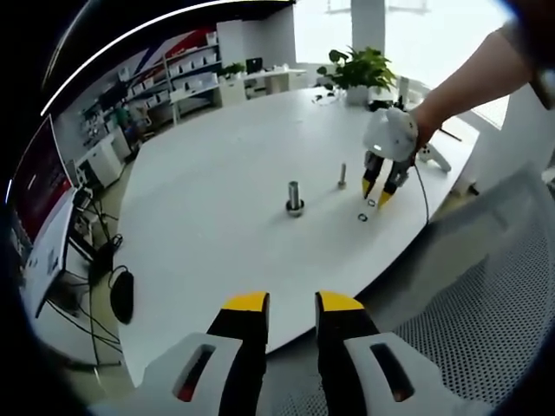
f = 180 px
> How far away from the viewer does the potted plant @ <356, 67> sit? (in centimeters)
66.6 cm
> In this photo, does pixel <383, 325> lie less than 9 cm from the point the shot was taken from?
No
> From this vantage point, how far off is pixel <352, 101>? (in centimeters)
85.6 cm
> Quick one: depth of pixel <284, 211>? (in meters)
0.361 m
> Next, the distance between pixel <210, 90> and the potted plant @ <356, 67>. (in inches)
185.3 in
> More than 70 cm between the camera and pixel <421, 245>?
No
